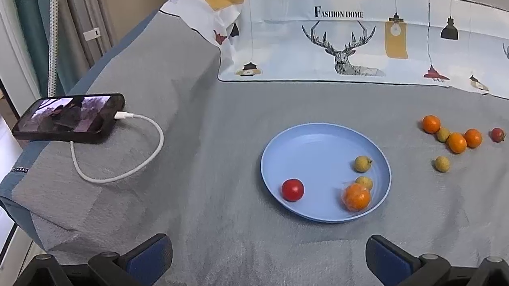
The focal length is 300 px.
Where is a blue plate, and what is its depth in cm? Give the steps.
Position in the image: (312, 146)
Edges: (260, 173), (391, 173)
Span in the image = 391 - 260 = 131 px
Real span ≈ 19.9 cm
Depth = focal length · real span / span in the image = 300 · 19.9 / 131 = 45.6 cm
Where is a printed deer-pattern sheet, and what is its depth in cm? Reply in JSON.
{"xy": [360, 46], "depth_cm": 71.7}
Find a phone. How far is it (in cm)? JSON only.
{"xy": [69, 117], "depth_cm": 29.3}
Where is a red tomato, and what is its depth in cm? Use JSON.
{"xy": [292, 189], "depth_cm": 41.0}
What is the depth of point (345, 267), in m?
0.348
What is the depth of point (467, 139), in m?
0.491
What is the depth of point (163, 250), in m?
0.130
